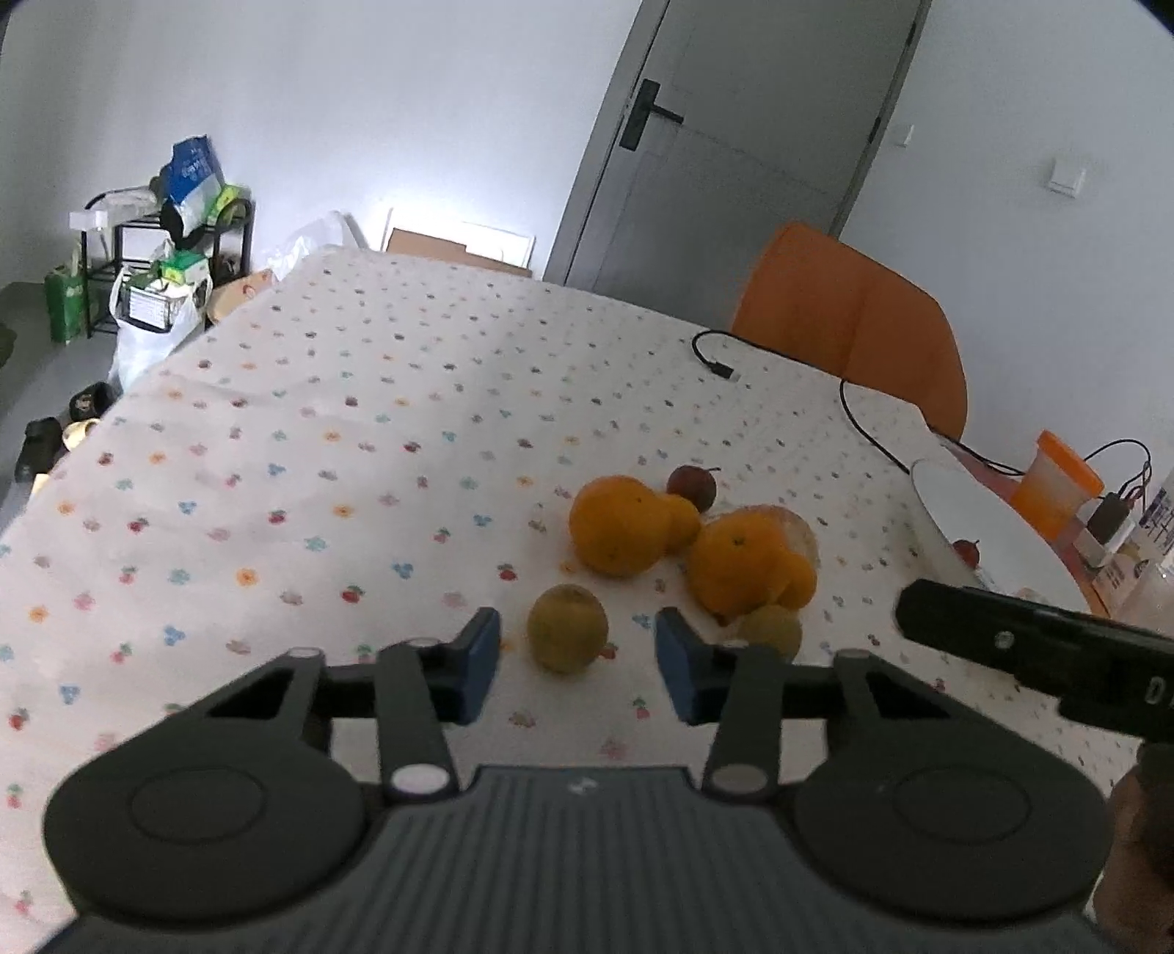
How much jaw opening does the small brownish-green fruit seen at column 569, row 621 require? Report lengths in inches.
1.0 in
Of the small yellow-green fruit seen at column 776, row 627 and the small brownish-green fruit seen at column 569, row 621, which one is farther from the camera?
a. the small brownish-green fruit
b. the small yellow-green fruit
b
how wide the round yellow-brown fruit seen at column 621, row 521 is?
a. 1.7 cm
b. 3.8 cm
b
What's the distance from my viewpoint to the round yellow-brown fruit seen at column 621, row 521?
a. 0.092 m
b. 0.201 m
b
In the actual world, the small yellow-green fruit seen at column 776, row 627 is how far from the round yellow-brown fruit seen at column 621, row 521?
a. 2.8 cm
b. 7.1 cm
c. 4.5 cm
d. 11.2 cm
b
